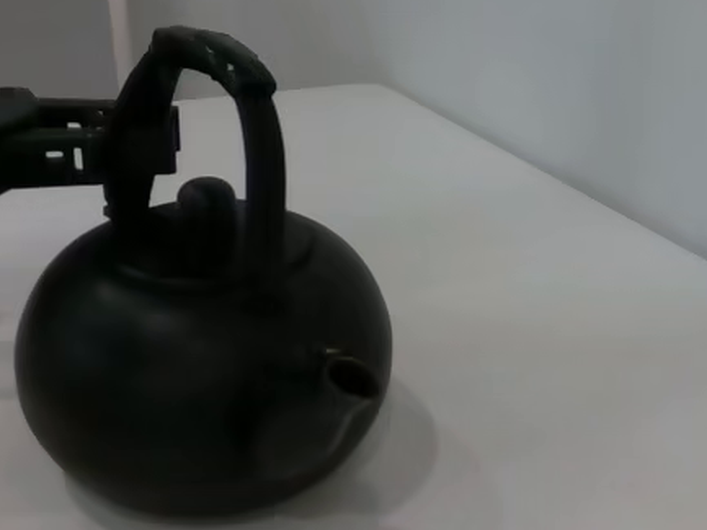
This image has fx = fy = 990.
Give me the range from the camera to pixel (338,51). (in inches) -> ~35.1 in
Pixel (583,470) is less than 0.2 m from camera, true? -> no
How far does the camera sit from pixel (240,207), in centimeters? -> ~34.6 cm
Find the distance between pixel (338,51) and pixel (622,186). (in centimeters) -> ~38.5 cm
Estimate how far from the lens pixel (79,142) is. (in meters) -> ~0.376 m
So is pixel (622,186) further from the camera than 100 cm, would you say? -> no
